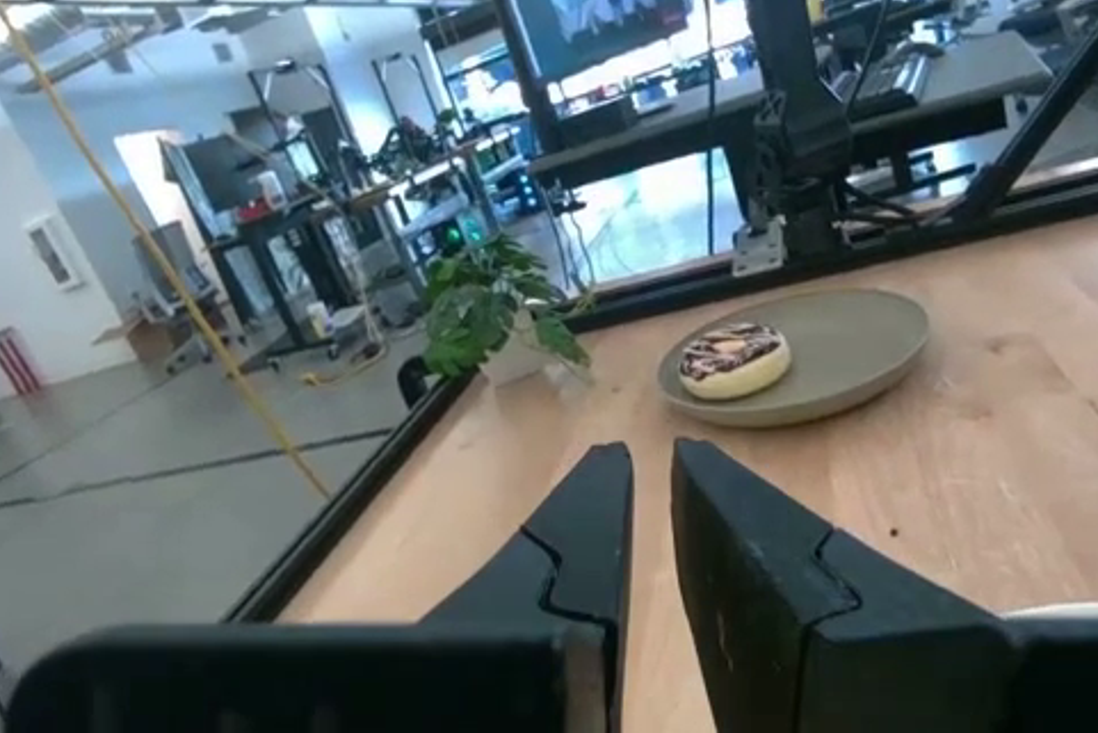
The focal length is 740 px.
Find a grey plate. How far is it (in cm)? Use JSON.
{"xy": [854, 332], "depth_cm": 56.2}
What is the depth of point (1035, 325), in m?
0.49
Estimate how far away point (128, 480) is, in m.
3.33
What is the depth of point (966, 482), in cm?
37.3
